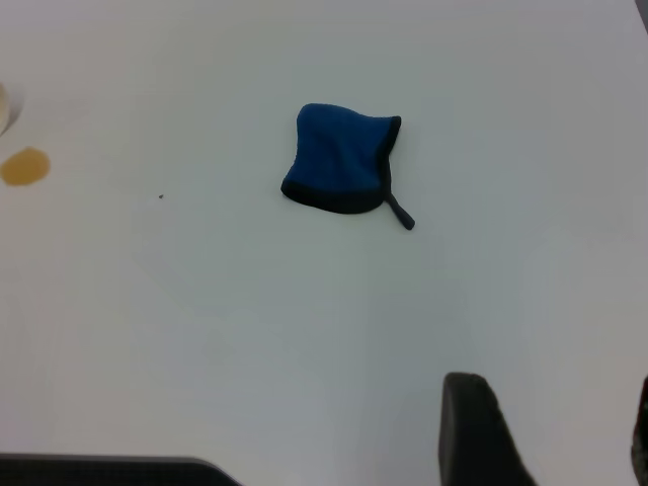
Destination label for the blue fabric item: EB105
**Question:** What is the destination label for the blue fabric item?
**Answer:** EB105

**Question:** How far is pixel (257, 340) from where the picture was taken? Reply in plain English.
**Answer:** Seen from the camera, pixel (257, 340) lies at a depth of 51.8 centimetres.

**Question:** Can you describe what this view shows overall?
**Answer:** A small blue fabric item with black edging and a short black tab lies on a plain, pale surface. There is a brownish-yellow spot near the left edge, next to part of a pale object that is cut off. Dark gripper fingers reach in at the lower right, and a dark edge shows at the lower left.

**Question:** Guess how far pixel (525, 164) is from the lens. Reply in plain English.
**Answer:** The distance from the camera to pixel (525, 164) is 61.4 centimetres.

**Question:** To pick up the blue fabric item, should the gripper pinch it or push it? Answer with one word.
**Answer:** Pinch

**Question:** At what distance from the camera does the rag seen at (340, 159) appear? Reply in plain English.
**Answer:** From the lens, the rag seen at (340, 159) is about 60.1 centimetres away.

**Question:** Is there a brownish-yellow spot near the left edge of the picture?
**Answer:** Yes, there is.

